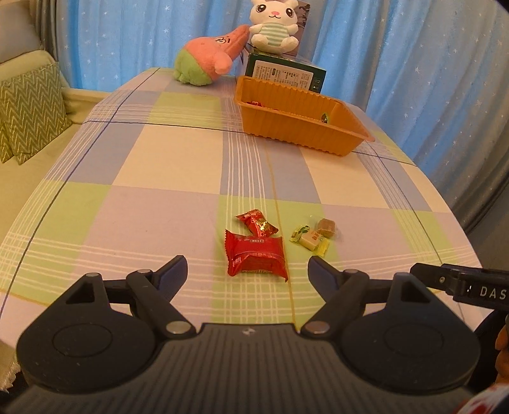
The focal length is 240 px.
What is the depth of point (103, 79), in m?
0.957
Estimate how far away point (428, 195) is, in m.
0.433
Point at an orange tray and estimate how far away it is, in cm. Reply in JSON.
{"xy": [296, 125], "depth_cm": 38.9}
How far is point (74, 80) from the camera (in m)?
0.938
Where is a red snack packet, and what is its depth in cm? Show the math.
Location: (248, 253)
Opposite edges: (226, 252), (284, 257)
Size in the image = sqrt((284 - 226)^2 + (257 - 252)^2) = 58 px
Physical size ≈ 5.6 cm
Depth = focal length * physical size / size in the image = 240 * 5.6 / 58 = 23.2 cm
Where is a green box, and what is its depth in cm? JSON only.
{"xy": [287, 69], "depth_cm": 50.9}
